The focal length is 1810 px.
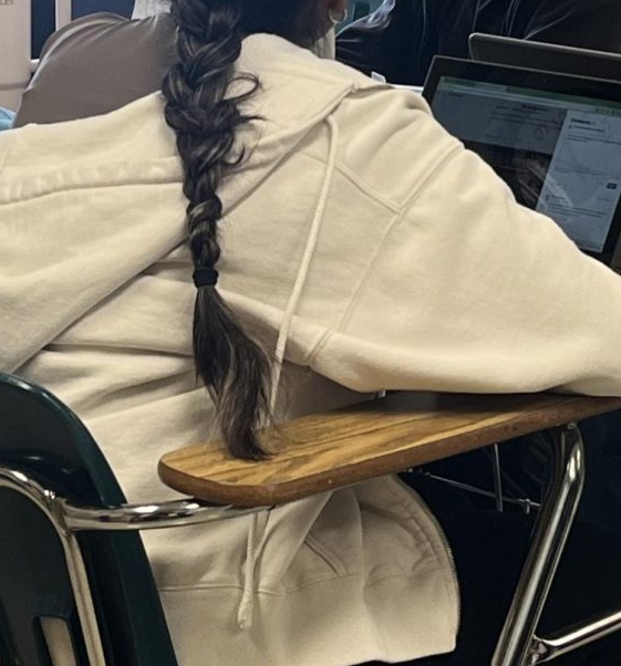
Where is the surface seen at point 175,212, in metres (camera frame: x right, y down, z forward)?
(-0.10, -0.09, 1.40)

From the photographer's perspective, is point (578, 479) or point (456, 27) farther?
point (456, 27)

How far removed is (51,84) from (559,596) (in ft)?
2.09

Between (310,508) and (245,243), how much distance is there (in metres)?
0.22

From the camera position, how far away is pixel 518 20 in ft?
8.47

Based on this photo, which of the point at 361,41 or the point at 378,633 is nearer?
the point at 378,633

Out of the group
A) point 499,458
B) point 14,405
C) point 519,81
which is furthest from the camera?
point 499,458

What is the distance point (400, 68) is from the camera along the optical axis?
2.80m

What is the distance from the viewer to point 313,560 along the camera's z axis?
147 cm

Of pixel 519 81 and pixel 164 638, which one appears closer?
pixel 164 638

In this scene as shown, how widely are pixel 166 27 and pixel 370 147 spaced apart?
217mm

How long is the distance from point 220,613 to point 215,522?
0.07m

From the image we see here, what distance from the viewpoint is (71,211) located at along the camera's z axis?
1413 mm

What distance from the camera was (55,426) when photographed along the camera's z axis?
126 centimetres

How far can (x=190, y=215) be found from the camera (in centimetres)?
139

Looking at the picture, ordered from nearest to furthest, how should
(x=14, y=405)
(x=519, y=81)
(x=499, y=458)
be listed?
(x=14, y=405) → (x=519, y=81) → (x=499, y=458)

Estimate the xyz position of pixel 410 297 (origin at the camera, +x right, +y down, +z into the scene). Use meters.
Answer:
(0.08, -0.03, 1.40)

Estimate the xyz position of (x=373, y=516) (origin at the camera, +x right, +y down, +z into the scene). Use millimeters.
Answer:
(54, 155, 1551)

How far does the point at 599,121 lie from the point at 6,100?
84 cm

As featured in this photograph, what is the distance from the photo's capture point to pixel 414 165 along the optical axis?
1.41m

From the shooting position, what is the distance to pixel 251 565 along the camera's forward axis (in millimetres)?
1417

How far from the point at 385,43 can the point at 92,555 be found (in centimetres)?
161

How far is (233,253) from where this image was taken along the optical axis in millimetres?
1402
